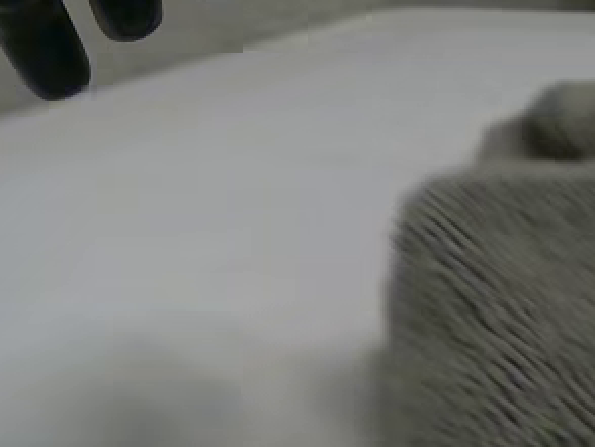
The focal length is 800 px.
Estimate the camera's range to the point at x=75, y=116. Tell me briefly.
The distance between the lens and the point at x=75, y=116 is 62cm.
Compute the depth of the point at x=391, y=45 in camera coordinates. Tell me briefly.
From where the picture was taken, the point at x=391, y=45 is about 73cm away.
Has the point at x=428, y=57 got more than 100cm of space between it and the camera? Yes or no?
no
